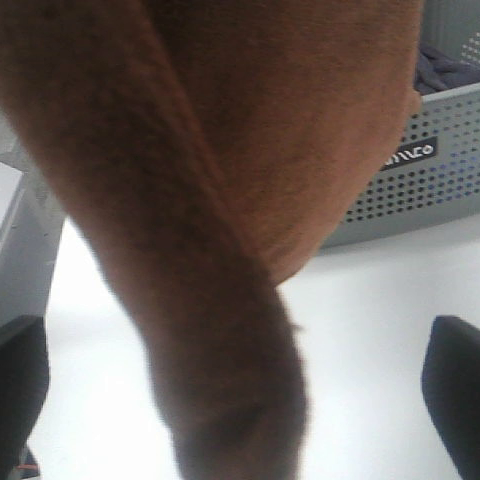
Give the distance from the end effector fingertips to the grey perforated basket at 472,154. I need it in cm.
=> 41.7 cm
